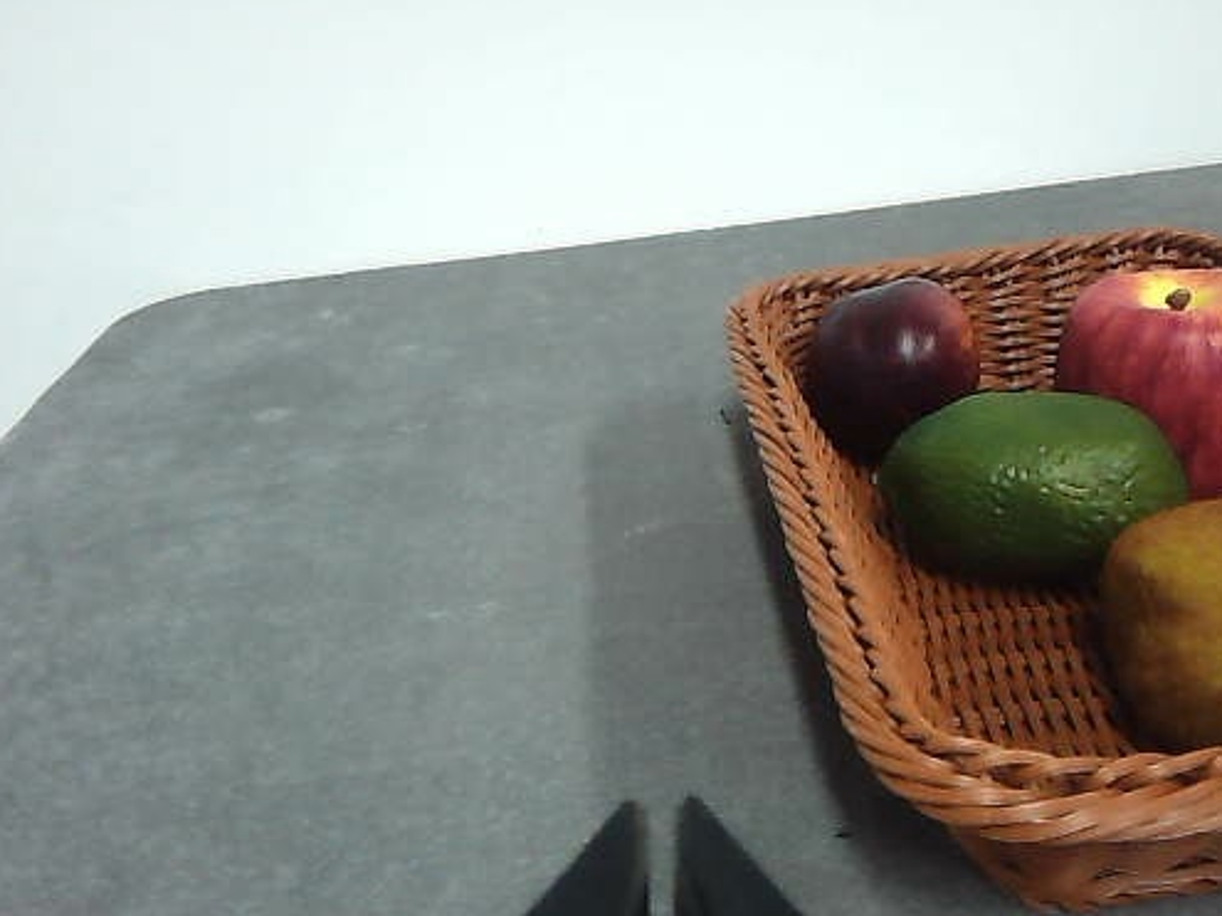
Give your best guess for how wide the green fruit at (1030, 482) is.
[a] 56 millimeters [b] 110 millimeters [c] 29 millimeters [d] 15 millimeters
[a]
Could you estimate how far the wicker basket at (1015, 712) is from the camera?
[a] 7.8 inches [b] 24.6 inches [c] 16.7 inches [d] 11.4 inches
[d]
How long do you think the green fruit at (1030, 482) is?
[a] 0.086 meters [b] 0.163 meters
[a]
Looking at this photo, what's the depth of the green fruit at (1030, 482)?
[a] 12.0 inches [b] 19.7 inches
[a]
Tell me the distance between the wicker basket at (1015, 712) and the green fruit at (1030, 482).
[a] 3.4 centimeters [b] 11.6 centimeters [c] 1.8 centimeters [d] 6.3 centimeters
[d]
